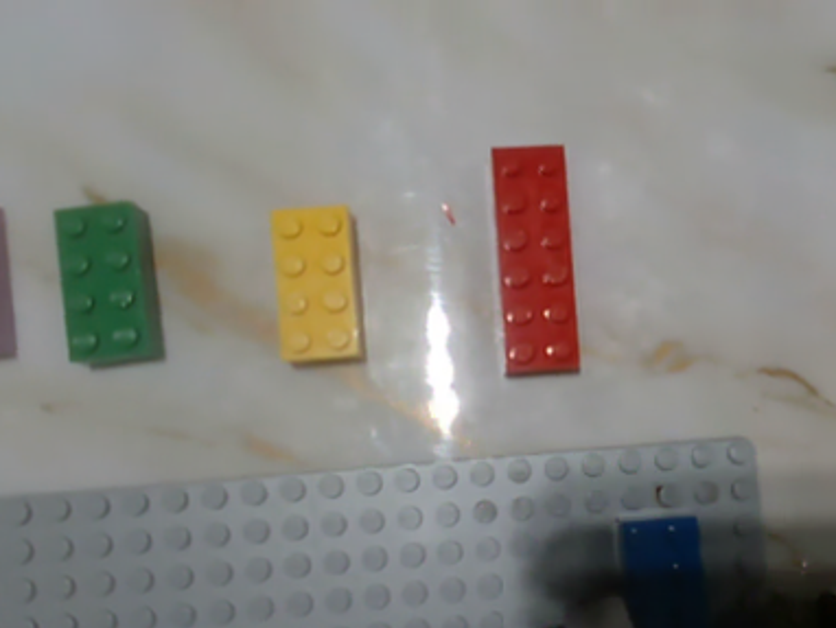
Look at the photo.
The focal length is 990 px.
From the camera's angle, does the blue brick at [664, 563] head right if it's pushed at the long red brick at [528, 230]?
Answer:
No
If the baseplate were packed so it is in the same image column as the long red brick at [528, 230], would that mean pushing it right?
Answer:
Yes
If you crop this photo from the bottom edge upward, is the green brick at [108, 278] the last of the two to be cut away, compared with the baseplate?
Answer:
Yes
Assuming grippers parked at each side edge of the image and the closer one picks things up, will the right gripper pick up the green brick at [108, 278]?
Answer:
No
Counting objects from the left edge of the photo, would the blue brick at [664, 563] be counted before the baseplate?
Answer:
No
